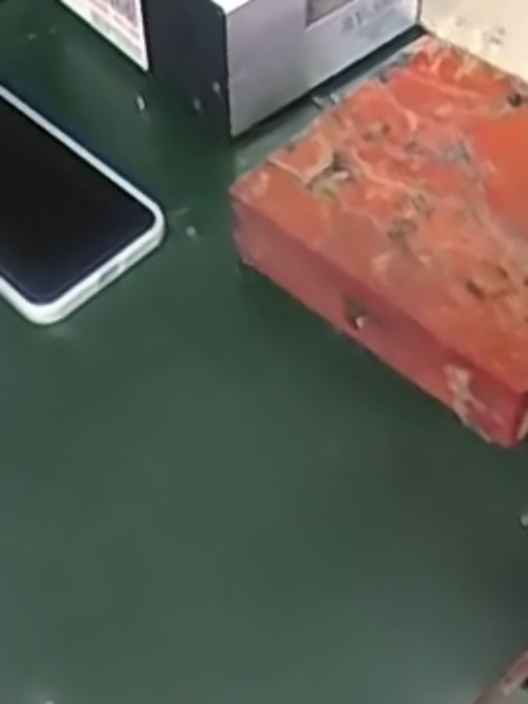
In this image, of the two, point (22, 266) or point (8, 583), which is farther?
point (22, 266)

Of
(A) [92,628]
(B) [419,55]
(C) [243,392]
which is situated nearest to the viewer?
(A) [92,628]

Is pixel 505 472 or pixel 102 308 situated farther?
pixel 102 308

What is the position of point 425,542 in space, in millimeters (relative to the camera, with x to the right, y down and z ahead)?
(55, 64, 414)

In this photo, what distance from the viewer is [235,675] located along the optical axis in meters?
0.394

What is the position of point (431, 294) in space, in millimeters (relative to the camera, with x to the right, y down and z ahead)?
(60, -21, 430)

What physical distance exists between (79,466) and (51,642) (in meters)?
0.062

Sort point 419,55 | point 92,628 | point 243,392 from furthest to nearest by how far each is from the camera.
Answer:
point 419,55 > point 243,392 > point 92,628

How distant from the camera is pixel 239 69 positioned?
496 millimetres

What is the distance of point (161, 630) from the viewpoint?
1.307ft

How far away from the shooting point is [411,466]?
1.409 feet

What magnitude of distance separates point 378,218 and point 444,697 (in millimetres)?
172

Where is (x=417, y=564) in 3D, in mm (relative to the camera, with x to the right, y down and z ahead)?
(51, 70, 410)

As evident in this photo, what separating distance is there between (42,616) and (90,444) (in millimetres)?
64

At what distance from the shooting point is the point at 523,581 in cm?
40.6

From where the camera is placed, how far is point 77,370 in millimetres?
456

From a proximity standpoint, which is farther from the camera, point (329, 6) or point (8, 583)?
point (329, 6)

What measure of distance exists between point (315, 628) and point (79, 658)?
0.077 meters

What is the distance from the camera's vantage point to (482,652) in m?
0.391

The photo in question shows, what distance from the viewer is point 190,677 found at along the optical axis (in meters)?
0.394

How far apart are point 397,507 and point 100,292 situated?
5.84 inches

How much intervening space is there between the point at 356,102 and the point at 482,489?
0.166m

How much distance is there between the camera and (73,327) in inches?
18.50
